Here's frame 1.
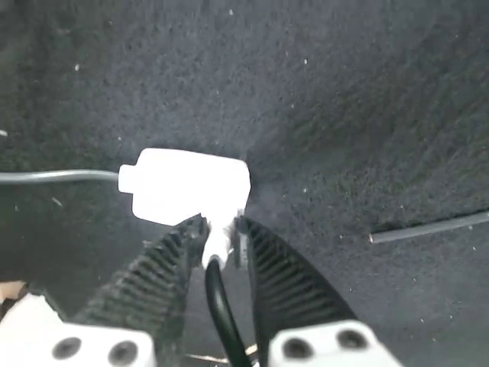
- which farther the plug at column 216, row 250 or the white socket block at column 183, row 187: The white socket block
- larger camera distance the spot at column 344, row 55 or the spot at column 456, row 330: The spot at column 456, row 330
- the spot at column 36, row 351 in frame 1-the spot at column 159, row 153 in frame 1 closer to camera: The spot at column 36, row 351 in frame 1
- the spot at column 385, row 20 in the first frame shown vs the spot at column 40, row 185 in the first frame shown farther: The spot at column 40, row 185 in the first frame shown
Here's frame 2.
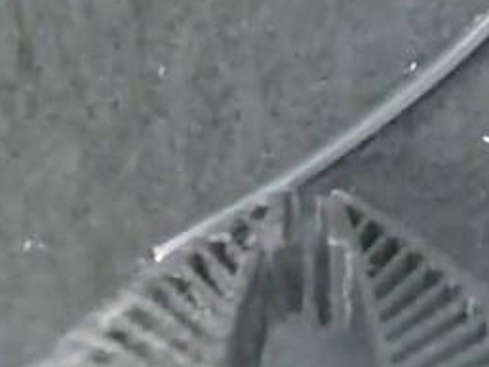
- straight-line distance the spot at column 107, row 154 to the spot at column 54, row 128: 10 mm
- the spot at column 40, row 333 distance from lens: 147 mm
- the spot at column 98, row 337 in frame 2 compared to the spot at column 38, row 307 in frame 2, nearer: The spot at column 98, row 337 in frame 2
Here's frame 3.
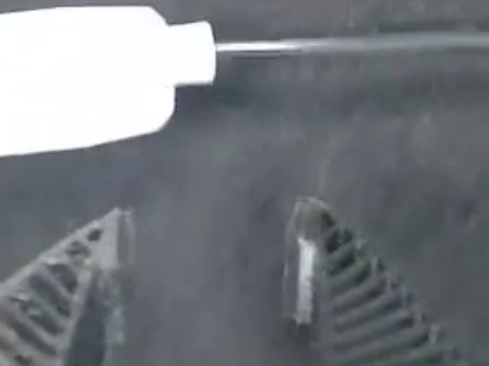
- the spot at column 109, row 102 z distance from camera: 130 mm
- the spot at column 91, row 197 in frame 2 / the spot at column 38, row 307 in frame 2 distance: 19 mm
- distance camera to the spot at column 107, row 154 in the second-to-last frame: 144 mm
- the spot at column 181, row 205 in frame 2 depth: 143 mm
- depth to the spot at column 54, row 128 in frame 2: 145 mm
